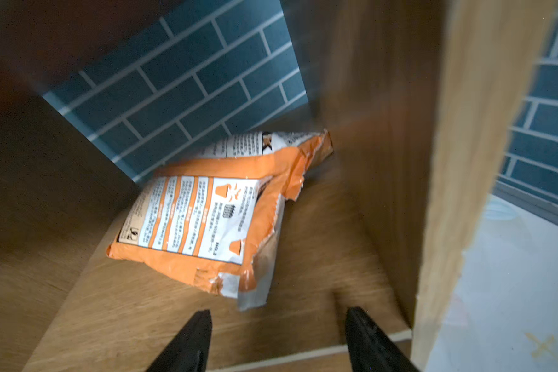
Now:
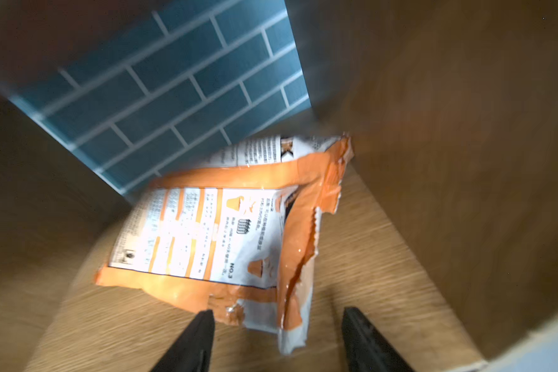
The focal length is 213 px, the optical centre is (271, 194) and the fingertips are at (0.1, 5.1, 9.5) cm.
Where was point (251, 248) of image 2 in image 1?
[233, 230]
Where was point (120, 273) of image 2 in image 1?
[126, 247]
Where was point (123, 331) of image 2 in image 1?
[128, 297]
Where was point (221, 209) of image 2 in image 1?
[211, 195]
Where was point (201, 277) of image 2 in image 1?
[191, 253]
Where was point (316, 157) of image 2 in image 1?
[287, 151]
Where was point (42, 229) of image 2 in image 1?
[68, 208]
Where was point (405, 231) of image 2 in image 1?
[369, 220]
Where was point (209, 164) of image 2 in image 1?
[203, 156]
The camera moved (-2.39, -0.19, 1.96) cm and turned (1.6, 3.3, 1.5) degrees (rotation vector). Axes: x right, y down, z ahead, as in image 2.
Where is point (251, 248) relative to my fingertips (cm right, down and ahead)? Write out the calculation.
Same point in image 1: (233, 230)
Lens distortion: small
With the camera's turn undone = (233, 230) rotated by (-1.6, -3.3, -1.5) degrees = (221, 238)
Disparity in x = 221 - 251 = -30 px
Pixels from centre = 221 - 271 = -50 px
Depth = (focal length * move right - pixels from centre * move ahead) / disparity = (213 * (-2.39) - (-50) * 1.96) / (-30) = (-509.07 - (-98)) / (-30) = -411.07 / (-30) = 13.7 cm
Right of the camera ≈ -1.3 cm
Down from the camera ≈ 3.2 cm
From the fingertips = (right, down, depth) - fingertips = (-1.3, 3.2, 13.7) - (0.1, 5.1, 9.5) = (-1.4, -1.9, 4.2) cm
If I closed now, would that point be between the fingertips? no
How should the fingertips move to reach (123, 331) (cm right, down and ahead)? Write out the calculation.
Same point in image 1: (128, 297)
Lens distortion: small
With the camera's turn undone = (128, 297) rotated by (-1.6, -3.3, -1.5) degrees = (110, 313)
Disparity in y = 313 - 331 = -18 px
Pixels from centre = 313 - 194 = 119 px
Depth = (focal length * move down - pixels from centre * move ahead) / disparity = (213 * (-0.19) - 119 * 1.96) / (-18) = (-40.47 - 233.24) / (-18) = -273.71 / (-18) = 15.2 cm
Right of the camera ≈ -10.6 cm
Down from the camera ≈ 9.1 cm
From the fingertips = (right, down, depth) - fingertips = (-10.6, 9.1, 15.2) - (0.1, 5.1, 9.5) = (-10.7, 4.0, 5.7) cm
If I closed now, would that point be between the fingertips? no
